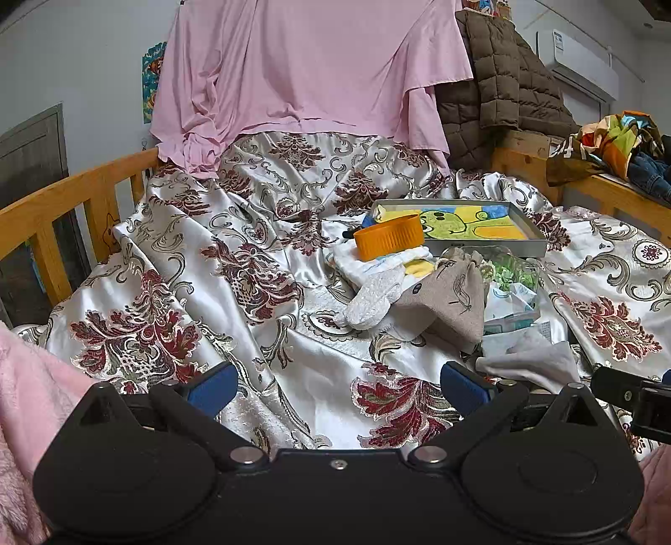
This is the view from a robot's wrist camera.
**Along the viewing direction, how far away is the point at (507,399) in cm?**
8.0

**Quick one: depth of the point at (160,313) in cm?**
28.4

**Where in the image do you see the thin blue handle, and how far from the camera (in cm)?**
Not in frame.

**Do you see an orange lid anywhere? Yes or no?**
Yes.

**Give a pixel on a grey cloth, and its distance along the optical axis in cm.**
(533,361), 23.9 cm

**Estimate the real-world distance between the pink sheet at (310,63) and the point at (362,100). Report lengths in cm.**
26.6

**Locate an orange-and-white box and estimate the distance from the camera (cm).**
Not found.

